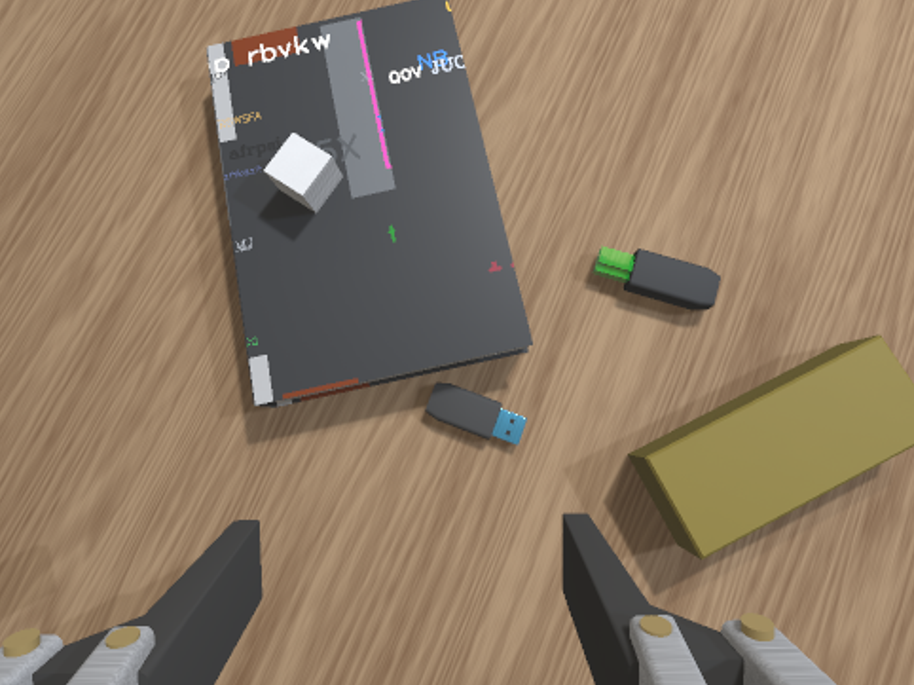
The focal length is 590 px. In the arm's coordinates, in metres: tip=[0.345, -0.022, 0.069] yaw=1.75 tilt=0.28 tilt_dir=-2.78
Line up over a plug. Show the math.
Plug: at (475, 414)
Spot straight below the gripper: (445, 496)
Gap right in the picture ≈ 0.014 m
Gap up in the picture ≈ 0.034 m
Picture right, in the arm's axes = (cos(yaw), sin(yaw)) = (cos(1.75), sin(1.75)) = (-0.178, 0.984)
Picture up, in the arm's axes = (-sin(yaw), cos(yaw)) = (-0.984, -0.178)
Move = gap right × picture right + gap up × picture up = 0.014 × (-0.178, 0.984) + 0.034 × (-0.984, -0.178) = (-0.036, 0.008) m
New position = tip + move = (0.345, -0.022) + (-0.036, 0.008) = (0.309, -0.014) m
Length of the move = √((-0.036)² + 0.008²) = 0.037 m
Already lined up (within 0.02 m)? 0.037 ≥ 0.02, so no
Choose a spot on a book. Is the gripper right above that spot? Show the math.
Book: at (387, 219)
Spot straight below the gripper: (445, 496)
Gap right in the picture ≈ -0.021 m
Gap up in the picture ≈ 0.118 m
Picture right, in the arm's axes = (cos(yaw), sin(yaw)) = (cos(1.75), sin(1.75)) = (-0.178, 0.984)
Picture up, in the arm's axes = (-sin(yaw), cos(yaw)) = (-0.984, -0.178)
Move = gap right × picture right + gap up × picture up = -0.021 × (-0.178, 0.984) + 0.118 × (-0.984, -0.178) = (-0.112, -0.042) m
New position = tip + move = (0.345, -0.022) + (-0.112, -0.042) = (0.233, -0.064) m
Length of the move = √((-0.112)² + (-0.042)²) = 0.120 m
Lined up (within 0.02 m)? 0.120 ≥ 0.02, so no
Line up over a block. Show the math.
Block: at (784, 444)
Spot straight below the gripper: (445, 496)
Gap right in the picture ≈ 0.130 m
Gap up in the picture ≈ 0.020 m
Picture right, in the arm's axes = (cos(yaw), sin(yaw)) = (cos(1.75), sin(1.75)) = (-0.178, 0.984)
Picture up, in the arm's axes = (-sin(yaw), cos(yaw)) = (-0.984, -0.178)
Move = gap right × picture right + gap up × picture up = 0.130 × (-0.178, 0.984) + 0.020 × (-0.984, -0.178) = (-0.043, 0.124) m
New position = tip + move = (0.345, -0.022) + (-0.043, 0.124) = (0.302, 0.102) m
Length of the move = √((-0.043)² + 0.124²) = 0.131 m
Already lined up (within 0.02 m)? 0.131 ≥ 0.02, so no
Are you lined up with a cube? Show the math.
Cube: at (304, 171)
Spot straight below the gripper: (445, 496)
Gap right in the picture ≈ -0.052 m
Gap up in the picture ≈ 0.131 m
Picture right, in the arm's axes = (cos(yaw), sin(yaw)) = (cos(1.75), sin(1.75)) = (-0.178, 0.984)
Picture up, in the arm's axes = (-sin(yaw), cos(yaw)) = (-0.984, -0.178)
Move = gap right × picture right + gap up × picture up = -0.052 × (-0.178, 0.984) + 0.131 × (-0.984, -0.178) = (-0.120, -0.074) m
New position = tip + move = (0.345, -0.022) + (-0.120, -0.074) = (0.225, -0.096) m
Length of the move = √((-0.120)² + (-0.074)²) = 0.141 m
Lined up (within 0.02 m)? 0.141 ≥ 0.02, so no
